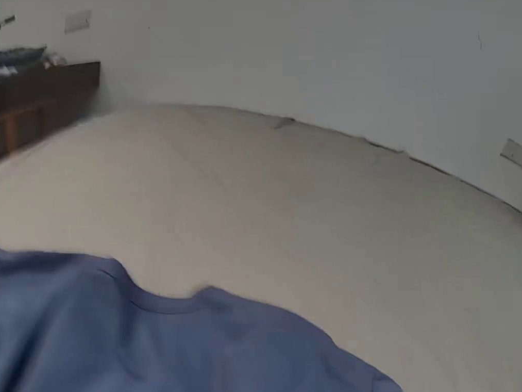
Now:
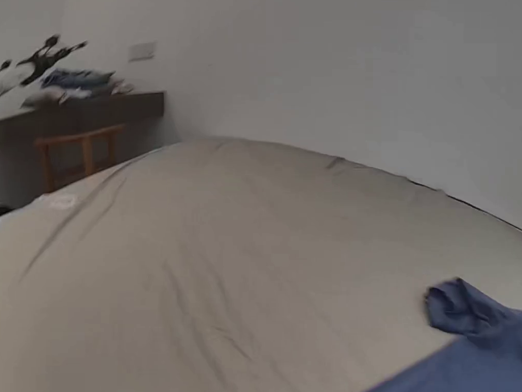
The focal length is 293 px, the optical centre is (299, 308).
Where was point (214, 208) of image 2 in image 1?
[124, 177]
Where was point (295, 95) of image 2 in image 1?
[239, 53]
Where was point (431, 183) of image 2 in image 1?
[392, 146]
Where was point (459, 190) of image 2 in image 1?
[423, 152]
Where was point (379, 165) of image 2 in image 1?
[333, 127]
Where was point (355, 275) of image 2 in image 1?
[299, 250]
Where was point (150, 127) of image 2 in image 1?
[84, 100]
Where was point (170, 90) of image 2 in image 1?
[105, 59]
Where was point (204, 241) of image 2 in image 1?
[100, 220]
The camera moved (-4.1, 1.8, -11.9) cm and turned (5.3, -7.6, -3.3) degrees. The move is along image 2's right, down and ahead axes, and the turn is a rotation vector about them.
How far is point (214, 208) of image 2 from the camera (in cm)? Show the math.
In image 1: (124, 177)
Lens distortion: too large to triangulate
Depth by eye ≈ 55.1 cm
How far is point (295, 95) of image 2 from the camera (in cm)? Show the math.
In image 1: (239, 53)
Lens distortion: too large to triangulate
Depth by eye ≈ 107.5 cm
